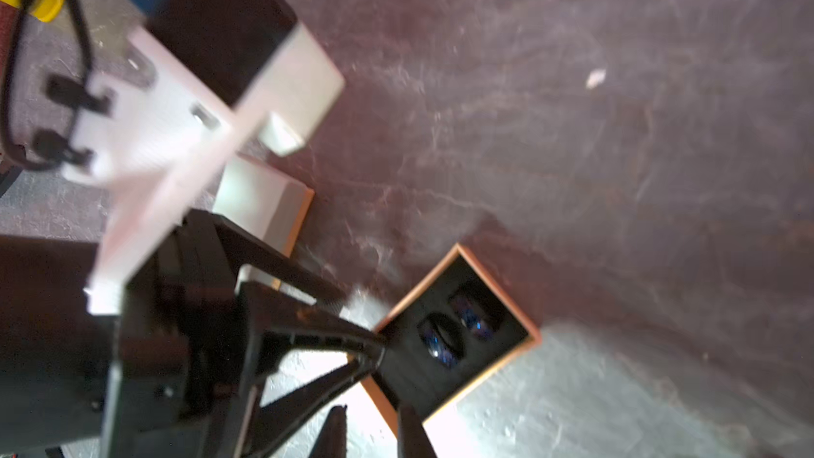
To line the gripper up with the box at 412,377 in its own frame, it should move 0.02 meters to the right and 0.04 meters down.
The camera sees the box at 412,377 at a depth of 0.16 meters.
